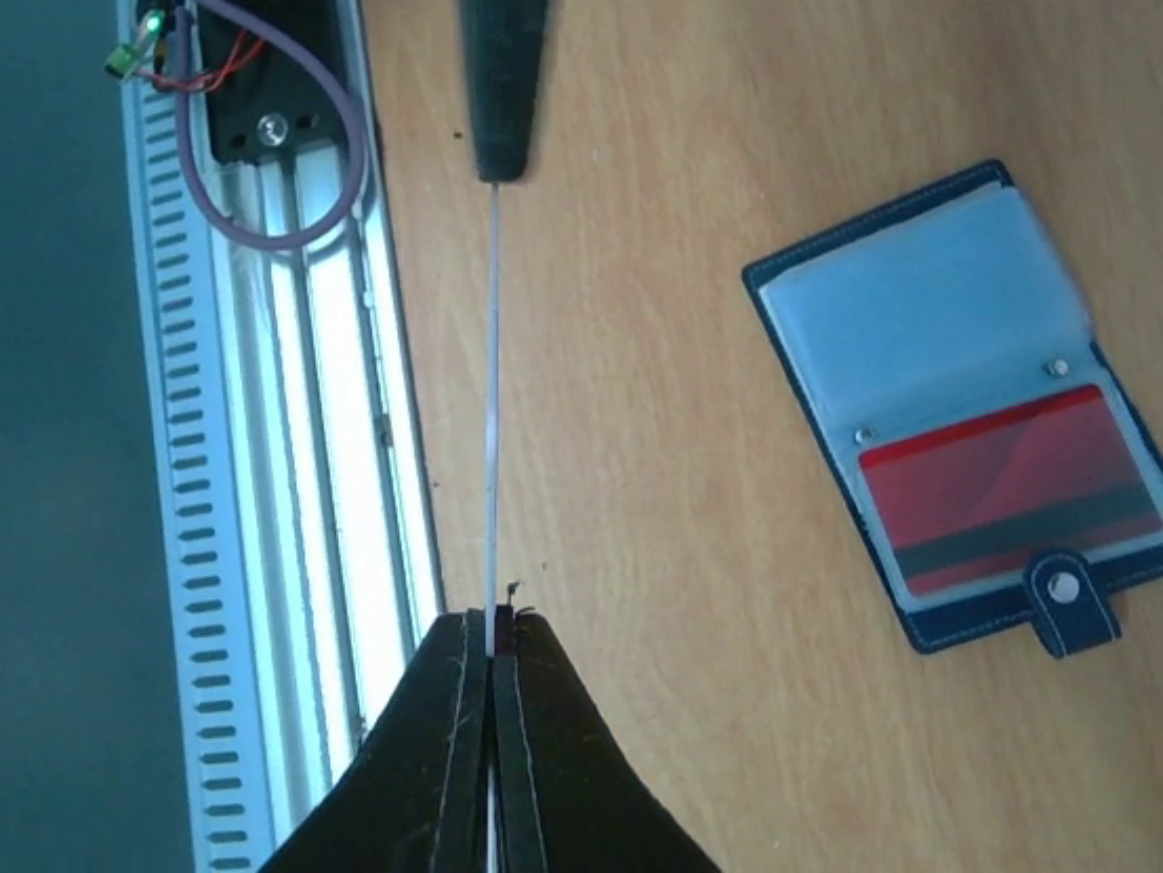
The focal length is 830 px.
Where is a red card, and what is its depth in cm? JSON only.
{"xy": [983, 493], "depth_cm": 29.2}
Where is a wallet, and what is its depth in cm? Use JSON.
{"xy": [987, 447], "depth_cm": 29.4}
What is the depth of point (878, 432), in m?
0.305
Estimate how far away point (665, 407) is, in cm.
33.7
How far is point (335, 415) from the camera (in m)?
0.374
